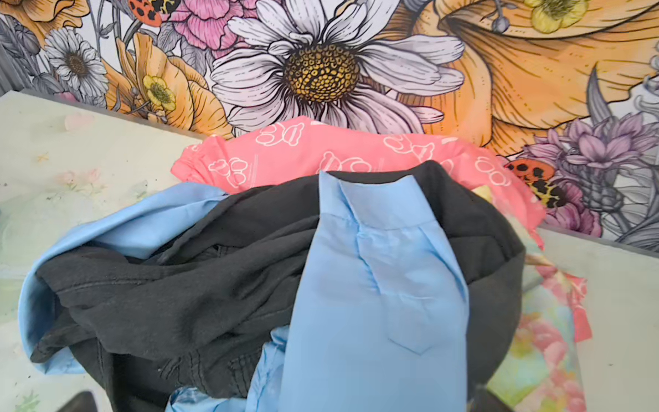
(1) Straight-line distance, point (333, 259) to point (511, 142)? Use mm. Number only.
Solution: 323
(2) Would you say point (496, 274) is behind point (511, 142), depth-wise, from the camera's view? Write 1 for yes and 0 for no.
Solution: 0
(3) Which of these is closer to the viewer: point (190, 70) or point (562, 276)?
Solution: point (562, 276)
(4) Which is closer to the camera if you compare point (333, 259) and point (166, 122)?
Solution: point (333, 259)
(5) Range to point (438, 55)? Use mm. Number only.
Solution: 432
